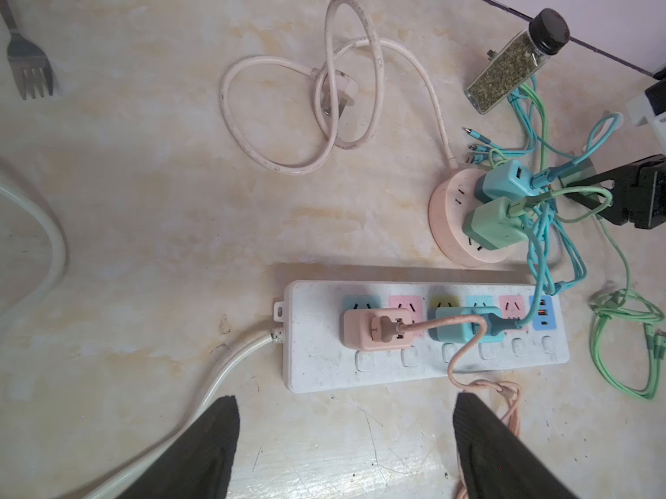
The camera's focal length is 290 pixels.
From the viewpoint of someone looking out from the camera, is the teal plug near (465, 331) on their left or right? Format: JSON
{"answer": "right"}
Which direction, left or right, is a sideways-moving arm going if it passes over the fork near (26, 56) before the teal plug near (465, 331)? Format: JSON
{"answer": "right"}
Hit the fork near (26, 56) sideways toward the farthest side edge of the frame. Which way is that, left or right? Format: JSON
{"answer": "right"}
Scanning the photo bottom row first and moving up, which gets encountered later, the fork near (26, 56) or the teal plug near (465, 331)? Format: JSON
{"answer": "the fork"}
